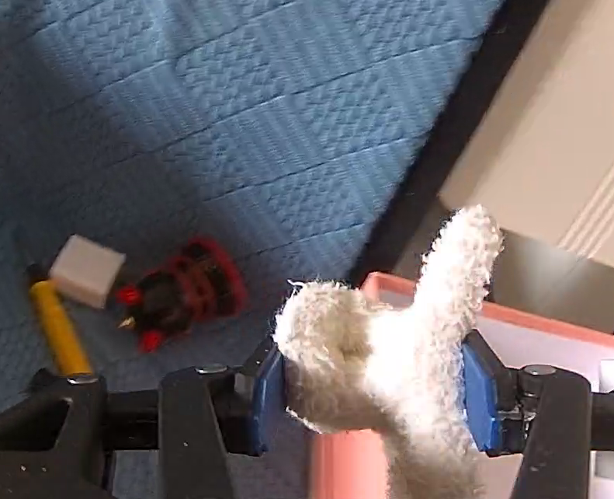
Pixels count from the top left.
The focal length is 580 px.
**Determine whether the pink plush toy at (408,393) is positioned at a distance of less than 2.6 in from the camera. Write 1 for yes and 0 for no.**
Not in the image.

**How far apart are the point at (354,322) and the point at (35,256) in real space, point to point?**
16.8 in.

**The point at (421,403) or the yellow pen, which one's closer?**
The point at (421,403).

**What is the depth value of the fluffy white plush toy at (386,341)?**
5.5 in.

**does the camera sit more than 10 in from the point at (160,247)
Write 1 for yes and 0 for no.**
1

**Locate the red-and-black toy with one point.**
(184,291)

